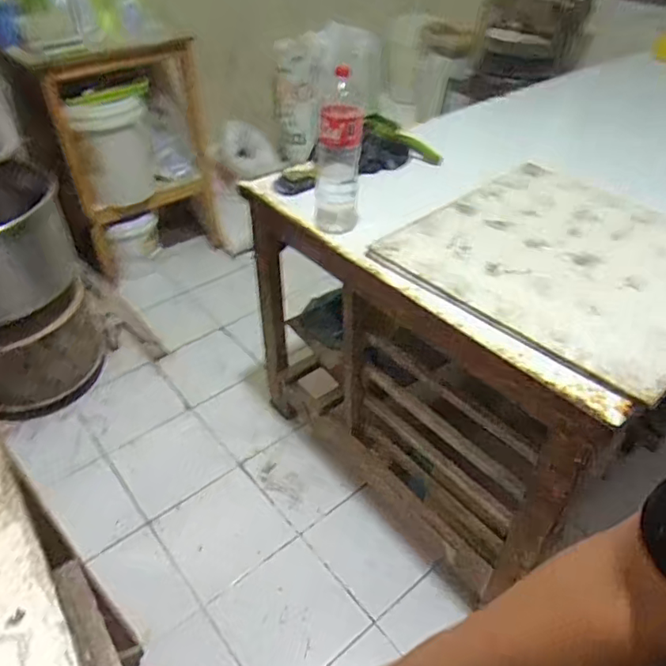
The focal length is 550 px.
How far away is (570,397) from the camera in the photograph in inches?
33.55

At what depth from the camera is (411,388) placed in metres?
1.330

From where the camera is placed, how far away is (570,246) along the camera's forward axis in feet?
3.926

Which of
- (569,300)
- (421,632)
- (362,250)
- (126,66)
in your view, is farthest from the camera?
(126,66)

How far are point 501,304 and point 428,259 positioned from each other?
0.186 m

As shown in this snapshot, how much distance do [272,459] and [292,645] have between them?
1.887ft

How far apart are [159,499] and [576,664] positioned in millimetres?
1622

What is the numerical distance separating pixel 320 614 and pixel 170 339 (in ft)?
4.556

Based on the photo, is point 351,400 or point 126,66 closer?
point 351,400

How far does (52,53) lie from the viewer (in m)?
2.133

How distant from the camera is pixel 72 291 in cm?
220.7

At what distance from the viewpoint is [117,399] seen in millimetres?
2078

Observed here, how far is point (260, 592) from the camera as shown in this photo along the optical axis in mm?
1453

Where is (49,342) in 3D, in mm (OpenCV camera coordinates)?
(-1056, 37, 2061)

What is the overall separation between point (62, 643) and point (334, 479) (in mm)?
1229

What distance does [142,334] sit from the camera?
7.834 ft

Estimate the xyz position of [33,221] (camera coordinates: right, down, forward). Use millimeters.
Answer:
(-1052, -390, 1944)

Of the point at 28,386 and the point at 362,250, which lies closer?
the point at 362,250

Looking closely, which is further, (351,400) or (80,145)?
(80,145)

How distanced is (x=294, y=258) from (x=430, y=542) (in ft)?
2.803

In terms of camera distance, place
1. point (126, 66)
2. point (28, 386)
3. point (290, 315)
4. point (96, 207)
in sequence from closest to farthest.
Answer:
point (290, 315)
point (28, 386)
point (126, 66)
point (96, 207)

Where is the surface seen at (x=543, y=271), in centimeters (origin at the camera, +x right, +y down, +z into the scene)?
(42.7, -12.4, 112.1)

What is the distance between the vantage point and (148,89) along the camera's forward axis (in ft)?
7.754
